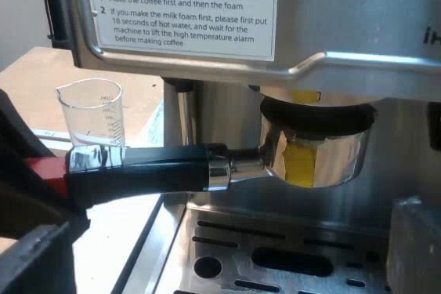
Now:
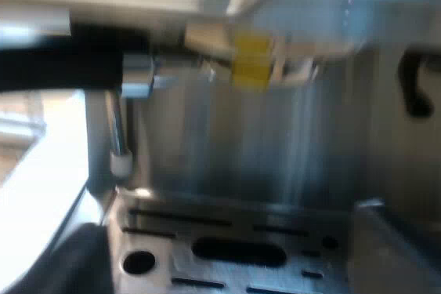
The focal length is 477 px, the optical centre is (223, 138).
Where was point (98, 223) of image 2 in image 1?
[173, 232]
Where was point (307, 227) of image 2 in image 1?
[353, 243]
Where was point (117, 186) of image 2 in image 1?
[188, 202]
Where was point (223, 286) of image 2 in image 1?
[279, 290]
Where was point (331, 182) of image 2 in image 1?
[375, 203]
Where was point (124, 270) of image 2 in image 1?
[196, 273]
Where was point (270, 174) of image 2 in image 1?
[320, 195]
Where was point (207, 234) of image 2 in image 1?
[265, 246]
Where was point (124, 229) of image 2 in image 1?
[194, 238]
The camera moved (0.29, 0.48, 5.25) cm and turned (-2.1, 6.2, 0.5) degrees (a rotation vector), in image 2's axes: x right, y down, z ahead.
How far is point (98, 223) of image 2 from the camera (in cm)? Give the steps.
Same point in image 1: (173, 232)
Lens distortion: small
Corrected for the turn = (173, 232) rotated by (2.1, -6.2, -0.5) degrees = (121, 216)
Disparity in x = 121 - 98 = 23 px
Pixels from centre = 121 - 223 = -102 px
Depth = (focal length · move right - pixels from centre · move ahead) / disparity = (477 · 0.29 - (-102) · 5.25) / 23 = (138.33 - (-535.5)) / 23 = 673.83 / 23 = 29.3 cm
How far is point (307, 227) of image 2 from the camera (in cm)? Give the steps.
Same point in image 1: (353, 243)
Lens distortion: small
Corrected for the turn = (353, 243) rotated by (2.1, -6.2, -0.5) degrees = (299, 222)
Disparity in x = 299 - 307 = -8 px, too small to triangulate
Depth ≈ 30.3 cm
